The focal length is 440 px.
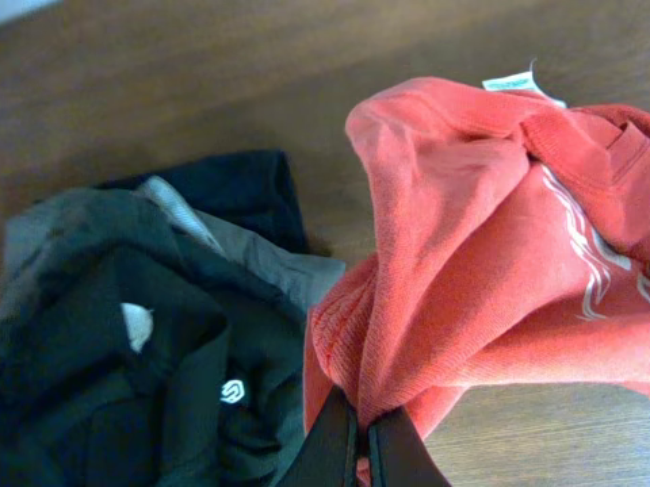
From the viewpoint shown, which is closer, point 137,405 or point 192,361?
point 192,361

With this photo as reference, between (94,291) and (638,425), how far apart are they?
41.5 centimetres

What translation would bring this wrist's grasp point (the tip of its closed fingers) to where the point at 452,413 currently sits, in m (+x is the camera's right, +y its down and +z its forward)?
(0.100, 0.110, 0.267)

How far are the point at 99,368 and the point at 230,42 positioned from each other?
28.8 cm

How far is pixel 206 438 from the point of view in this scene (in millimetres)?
286

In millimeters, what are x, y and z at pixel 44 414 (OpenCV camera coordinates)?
(-173, 106, 289)

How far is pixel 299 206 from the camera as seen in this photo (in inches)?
15.38

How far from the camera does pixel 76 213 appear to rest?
378mm

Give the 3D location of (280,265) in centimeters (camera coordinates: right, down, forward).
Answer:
(-3.4, 1.8, 35.8)

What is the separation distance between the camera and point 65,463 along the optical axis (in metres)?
0.283

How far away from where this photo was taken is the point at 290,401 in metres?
0.317

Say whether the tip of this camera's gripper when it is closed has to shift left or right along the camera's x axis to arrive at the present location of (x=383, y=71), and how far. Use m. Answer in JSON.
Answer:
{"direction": "right", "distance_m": 0.041}

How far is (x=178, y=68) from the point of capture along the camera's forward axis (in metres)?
0.418

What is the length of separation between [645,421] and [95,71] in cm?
57.5

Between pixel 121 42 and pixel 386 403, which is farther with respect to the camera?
pixel 121 42

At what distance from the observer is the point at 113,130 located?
0.442 m

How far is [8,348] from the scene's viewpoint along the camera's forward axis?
0.306 metres

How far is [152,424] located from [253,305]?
0.105m

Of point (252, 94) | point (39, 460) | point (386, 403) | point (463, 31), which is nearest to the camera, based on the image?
point (386, 403)

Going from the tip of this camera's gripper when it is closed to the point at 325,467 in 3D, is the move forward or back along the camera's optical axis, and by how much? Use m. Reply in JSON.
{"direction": "back", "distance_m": 0.035}

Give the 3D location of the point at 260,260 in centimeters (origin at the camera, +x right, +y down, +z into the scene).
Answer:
(-5.1, 1.4, 36.2)

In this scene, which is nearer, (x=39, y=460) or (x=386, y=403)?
(x=386, y=403)

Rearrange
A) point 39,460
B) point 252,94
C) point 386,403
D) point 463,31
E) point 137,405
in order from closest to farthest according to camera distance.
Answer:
point 386,403 → point 39,460 → point 137,405 → point 463,31 → point 252,94

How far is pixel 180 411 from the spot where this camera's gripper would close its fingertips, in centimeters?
23.3

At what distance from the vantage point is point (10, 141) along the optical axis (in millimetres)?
478

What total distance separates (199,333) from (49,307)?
10.9 cm

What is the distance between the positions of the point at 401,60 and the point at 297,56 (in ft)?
0.300
